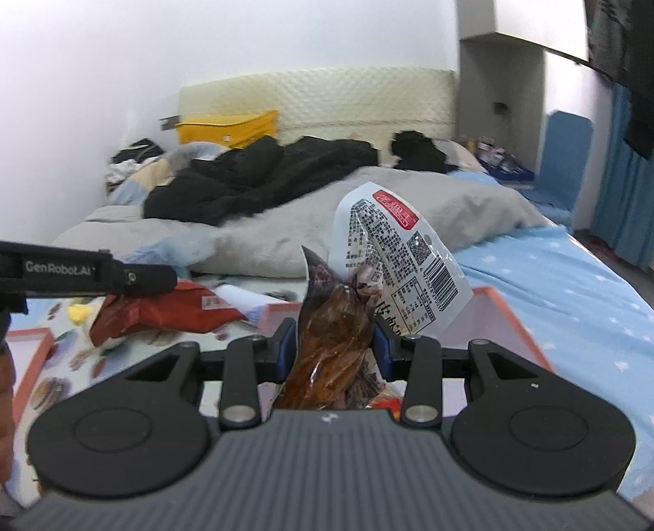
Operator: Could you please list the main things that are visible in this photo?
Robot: A bed with rumpled bedding, dark clothing, a yellow bag, a blue chair, several packages and parts of two grippers are visible.
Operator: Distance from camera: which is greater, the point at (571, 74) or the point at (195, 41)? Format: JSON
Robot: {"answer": "point at (195, 41)"}
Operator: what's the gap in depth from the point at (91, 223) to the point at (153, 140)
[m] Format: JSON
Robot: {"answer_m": 1.07}
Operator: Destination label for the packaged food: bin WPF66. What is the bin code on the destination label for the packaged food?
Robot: WPF66
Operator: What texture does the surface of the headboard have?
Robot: A quilted texture
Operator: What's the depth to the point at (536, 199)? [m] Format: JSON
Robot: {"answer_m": 1.42}
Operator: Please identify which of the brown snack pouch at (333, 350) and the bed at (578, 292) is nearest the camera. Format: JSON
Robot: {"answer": "brown snack pouch"}
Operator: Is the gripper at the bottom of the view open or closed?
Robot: It is closed around a package.
